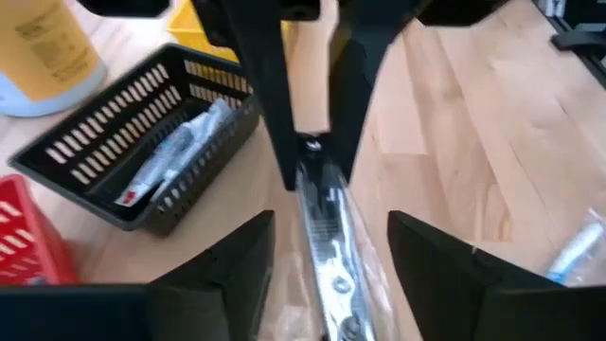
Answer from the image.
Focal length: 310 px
forward gap from the gripper tips along the approach axis to the black bin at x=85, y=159 (inches) ... 4.8
required lateral move for the black bin ... left
